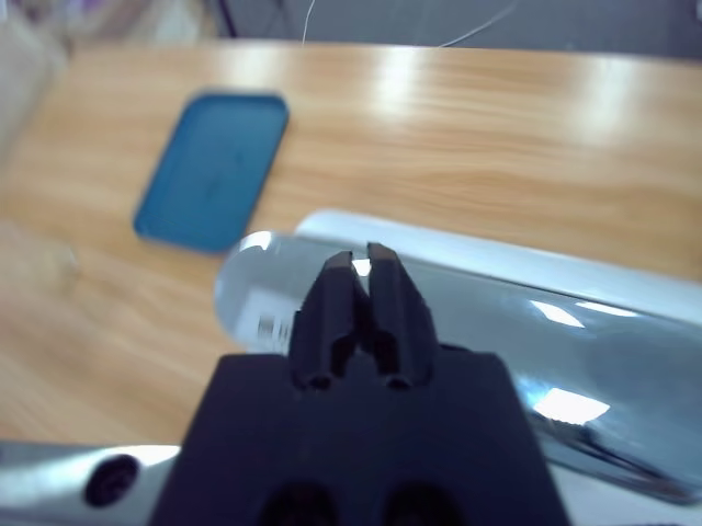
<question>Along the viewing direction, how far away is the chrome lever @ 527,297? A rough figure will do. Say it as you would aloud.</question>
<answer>one hundred three millimetres</answer>
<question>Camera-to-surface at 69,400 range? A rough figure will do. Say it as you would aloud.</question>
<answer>four hundred millimetres</answer>
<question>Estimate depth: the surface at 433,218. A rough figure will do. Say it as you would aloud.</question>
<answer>three hundred forty-nine millimetres</answer>
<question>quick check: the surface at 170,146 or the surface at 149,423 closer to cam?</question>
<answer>the surface at 149,423</answer>
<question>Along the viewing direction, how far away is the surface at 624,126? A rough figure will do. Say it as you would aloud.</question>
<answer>three hundred twenty-one millimetres</answer>
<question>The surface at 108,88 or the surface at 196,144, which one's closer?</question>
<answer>the surface at 196,144</answer>
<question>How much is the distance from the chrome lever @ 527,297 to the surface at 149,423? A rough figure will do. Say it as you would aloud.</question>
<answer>four hundred twenty millimetres</answer>
